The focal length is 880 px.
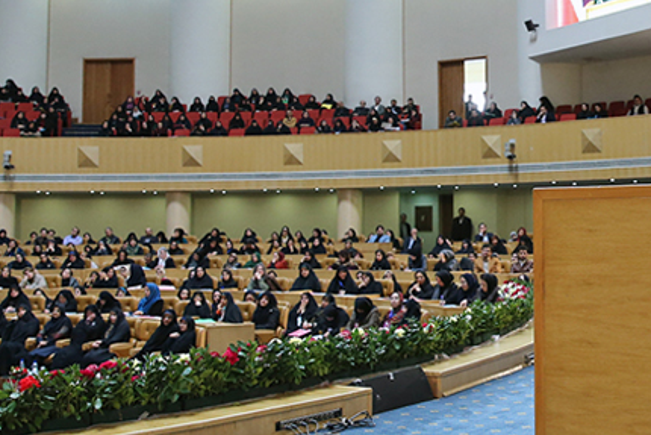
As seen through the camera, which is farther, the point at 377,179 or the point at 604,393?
the point at 377,179

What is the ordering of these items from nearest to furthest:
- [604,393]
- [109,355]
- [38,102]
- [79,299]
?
1. [604,393]
2. [109,355]
3. [79,299]
4. [38,102]

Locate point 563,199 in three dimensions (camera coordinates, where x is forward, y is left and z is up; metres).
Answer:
(2.54, -0.71, 0.05)

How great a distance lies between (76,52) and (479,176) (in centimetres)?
1276

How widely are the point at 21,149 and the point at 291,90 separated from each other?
6.86 metres

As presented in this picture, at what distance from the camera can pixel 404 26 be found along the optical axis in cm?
2299

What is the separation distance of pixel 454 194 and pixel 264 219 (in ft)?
16.6

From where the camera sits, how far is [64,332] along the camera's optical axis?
39.4ft

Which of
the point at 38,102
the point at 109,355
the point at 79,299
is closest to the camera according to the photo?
the point at 109,355

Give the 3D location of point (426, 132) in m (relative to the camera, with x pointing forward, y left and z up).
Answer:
(19.73, -2.28, 1.92)

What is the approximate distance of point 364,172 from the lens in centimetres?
2042

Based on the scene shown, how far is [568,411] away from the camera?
251 cm

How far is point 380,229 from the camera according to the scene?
62.6 feet

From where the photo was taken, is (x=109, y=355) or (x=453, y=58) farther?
(x=453, y=58)

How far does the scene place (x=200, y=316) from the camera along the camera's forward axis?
11862 mm

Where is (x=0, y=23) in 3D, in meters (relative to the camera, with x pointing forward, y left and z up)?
(24.60, 8.49, 5.17)

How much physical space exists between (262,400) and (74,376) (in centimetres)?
112

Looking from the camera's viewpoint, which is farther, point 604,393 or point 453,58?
point 453,58

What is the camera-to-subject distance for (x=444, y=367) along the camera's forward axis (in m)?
6.49

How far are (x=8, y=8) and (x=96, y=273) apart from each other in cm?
1098

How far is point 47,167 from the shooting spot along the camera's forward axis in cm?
2178

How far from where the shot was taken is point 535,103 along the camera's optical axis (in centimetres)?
1980

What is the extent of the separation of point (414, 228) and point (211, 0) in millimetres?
8482
